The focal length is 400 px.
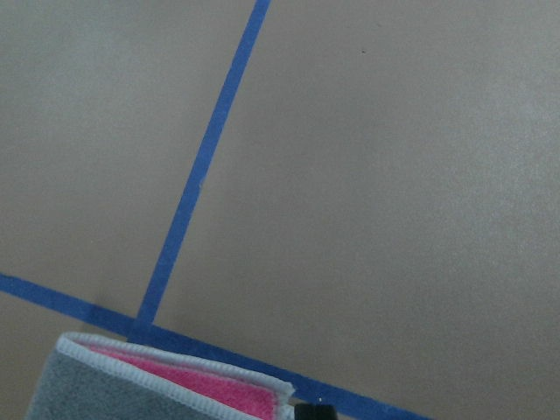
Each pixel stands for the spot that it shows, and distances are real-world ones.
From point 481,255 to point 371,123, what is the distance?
8.8 centimetres

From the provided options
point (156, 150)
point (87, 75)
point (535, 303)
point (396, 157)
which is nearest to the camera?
point (535, 303)

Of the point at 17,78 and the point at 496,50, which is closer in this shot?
the point at 496,50

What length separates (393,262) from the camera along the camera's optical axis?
0.195 m

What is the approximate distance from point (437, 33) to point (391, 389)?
0.195m

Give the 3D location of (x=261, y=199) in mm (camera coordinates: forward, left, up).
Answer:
(220, 10, 5)

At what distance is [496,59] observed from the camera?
22.1 cm

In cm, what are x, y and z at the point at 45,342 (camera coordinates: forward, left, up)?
(21.5, 12.5, -7.2)

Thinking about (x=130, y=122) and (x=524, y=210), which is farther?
(x=130, y=122)

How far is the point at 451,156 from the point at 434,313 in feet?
0.264

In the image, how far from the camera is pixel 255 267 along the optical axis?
0.208 meters

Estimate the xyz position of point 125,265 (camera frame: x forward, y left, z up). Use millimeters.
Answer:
(222, 85, -31)

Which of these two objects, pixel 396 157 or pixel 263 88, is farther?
pixel 263 88

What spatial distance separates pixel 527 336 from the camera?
0.571 feet

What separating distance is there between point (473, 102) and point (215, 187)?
14.7cm

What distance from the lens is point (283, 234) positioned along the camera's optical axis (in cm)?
21.1

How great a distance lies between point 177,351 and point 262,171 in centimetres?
10.4

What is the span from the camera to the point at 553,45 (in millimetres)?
218

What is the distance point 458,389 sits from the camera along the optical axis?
0.565 ft

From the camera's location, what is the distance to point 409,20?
0.789 feet

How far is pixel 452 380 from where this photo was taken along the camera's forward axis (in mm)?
174

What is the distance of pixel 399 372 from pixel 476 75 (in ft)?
0.527

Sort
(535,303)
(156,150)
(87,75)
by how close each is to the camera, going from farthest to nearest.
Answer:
(87,75) → (156,150) → (535,303)
